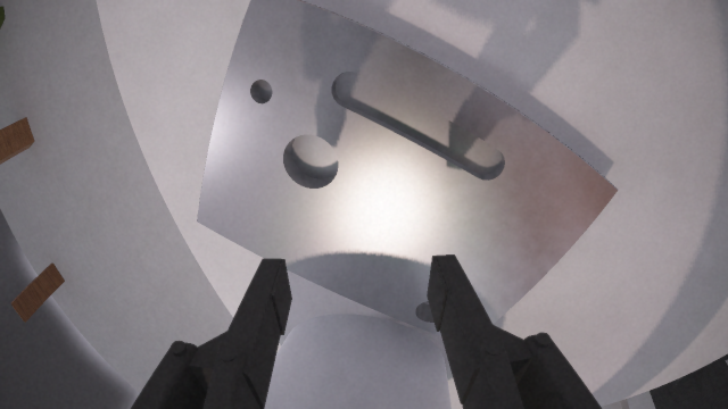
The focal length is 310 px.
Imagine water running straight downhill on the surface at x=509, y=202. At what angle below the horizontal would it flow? 0 degrees
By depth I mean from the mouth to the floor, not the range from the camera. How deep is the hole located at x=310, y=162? 13 mm
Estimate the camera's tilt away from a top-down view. 31 degrees
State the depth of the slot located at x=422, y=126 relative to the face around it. 7 mm
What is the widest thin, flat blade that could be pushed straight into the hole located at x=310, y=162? 30 mm
